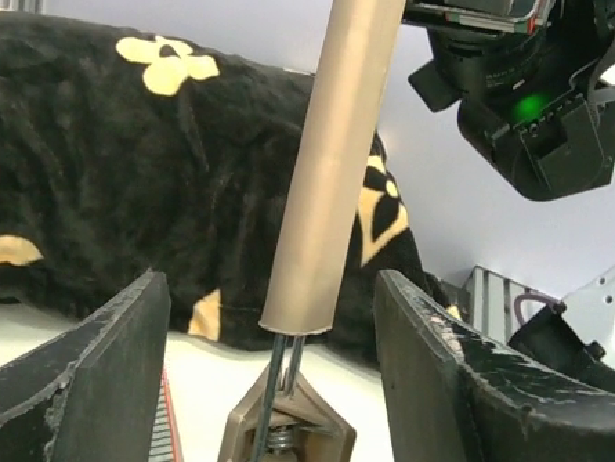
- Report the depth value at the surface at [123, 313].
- 11 cm
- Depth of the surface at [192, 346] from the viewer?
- 55 cm
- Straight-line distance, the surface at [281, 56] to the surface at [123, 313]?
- 72 cm
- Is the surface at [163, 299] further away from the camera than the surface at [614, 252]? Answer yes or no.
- no
